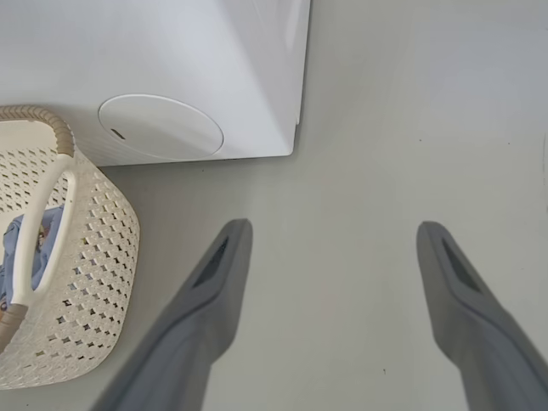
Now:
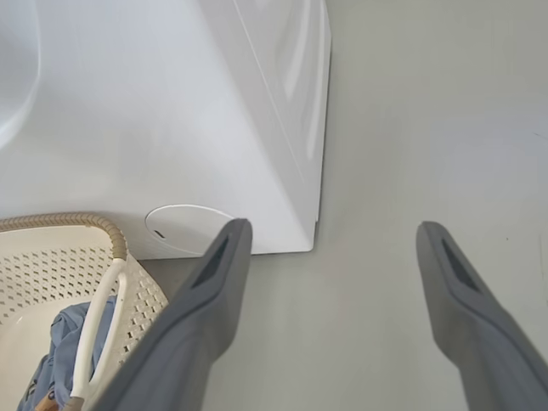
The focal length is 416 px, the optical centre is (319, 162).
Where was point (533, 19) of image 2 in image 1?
out of view
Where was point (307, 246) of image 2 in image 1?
[287, 150]
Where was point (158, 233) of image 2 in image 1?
[116, 132]
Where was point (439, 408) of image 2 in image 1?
[426, 318]
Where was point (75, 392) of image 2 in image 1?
[16, 299]
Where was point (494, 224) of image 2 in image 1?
[494, 129]
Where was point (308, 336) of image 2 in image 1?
[287, 245]
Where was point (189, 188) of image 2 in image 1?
[145, 74]
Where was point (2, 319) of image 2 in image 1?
out of view
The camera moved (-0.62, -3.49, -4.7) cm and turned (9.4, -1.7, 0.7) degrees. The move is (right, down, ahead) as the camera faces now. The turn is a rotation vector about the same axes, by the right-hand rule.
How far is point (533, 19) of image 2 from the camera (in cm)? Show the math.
Match in image 1: out of view, so can't triangulate
Depth ≈ 61.1 cm
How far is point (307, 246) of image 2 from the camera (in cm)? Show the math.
Match in image 1: (287, 150)
Lens distortion: small
Corrected for the turn = (287, 150) rotated by (-9.4, 1.7, -0.7) degrees = (299, 219)
Parallax in y = 219 − 246 = -27 px
Pixels from centre = 219 − 162 = 57 px
Depth = (focal length × move down − pixels from centre × move ahead) / parallax = (416 × (-3.49) − 57 × (-4.7)) / (-27) = (-1451.84 − (-267.9)) / (-27) = -1183.94 / (-27) = 43.8 cm
